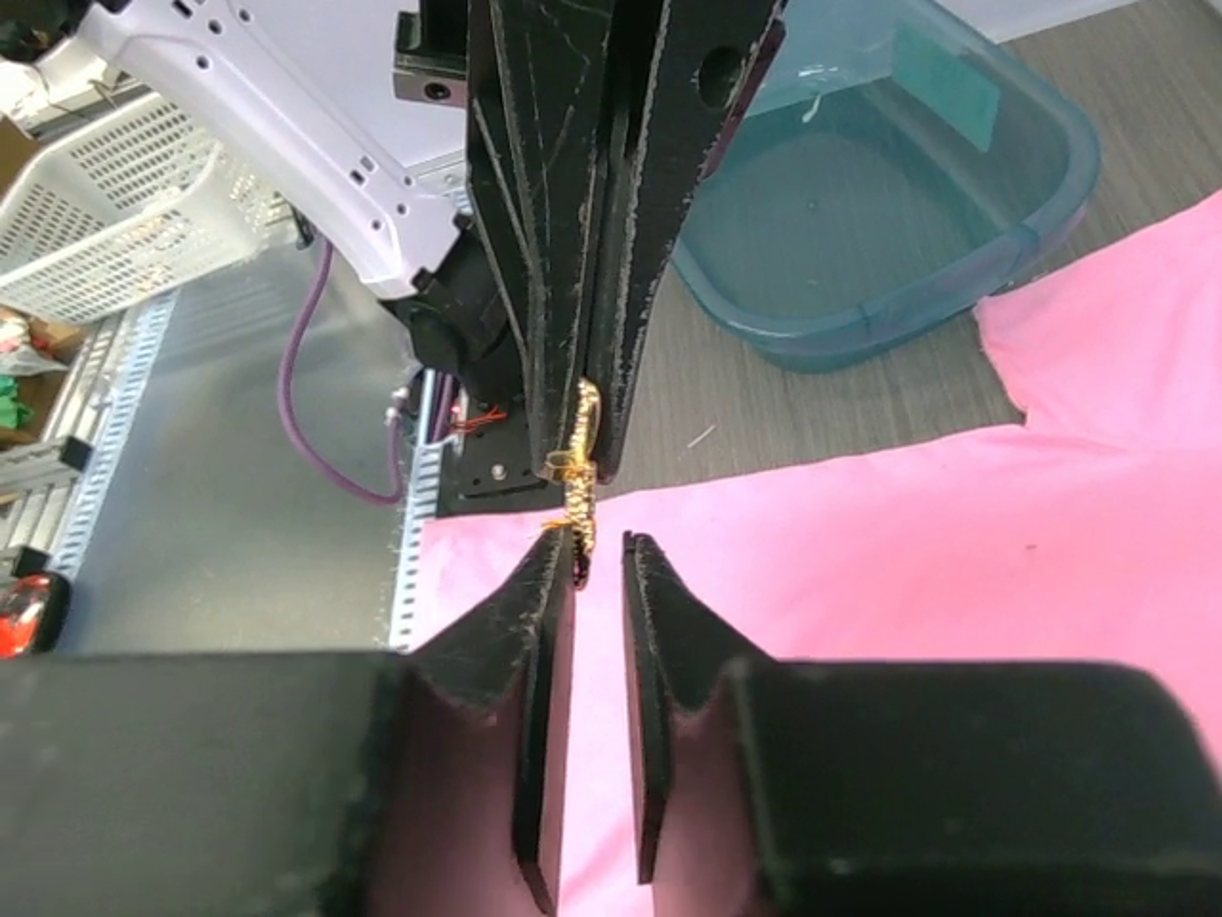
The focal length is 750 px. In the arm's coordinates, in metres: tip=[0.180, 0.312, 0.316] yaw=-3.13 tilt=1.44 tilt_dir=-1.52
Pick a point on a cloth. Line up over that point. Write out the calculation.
Cloth: at (1058, 535)
Where the gripper would land: (774, 779)
Offset right in the image ≈ 0.166 m
Offset up in the image ≈ 0.114 m
Image right, in the arm's axes = (cos(yaw), sin(yaw)) = (cos(-3.13), sin(-3.13)) = (-1.000, -0.012)
Image up, in the arm's axes = (-sin(yaw), cos(yaw)) = (0.012, -1.000)
Move = offset right × image right + offset up × image up = 0.166 × (-1.000, -0.012) + 0.114 × (0.012, -1.000) = (-0.165, -0.116) m
New position = tip + move = (0.180, 0.312) + (-0.165, -0.116) = (0.015, 0.196) m
Length of the move = √((-0.165)² + (-0.116)²) = 0.202 m
Lined up to begin with (within 0.02 m)? 0.202 ≥ 0.02, so no
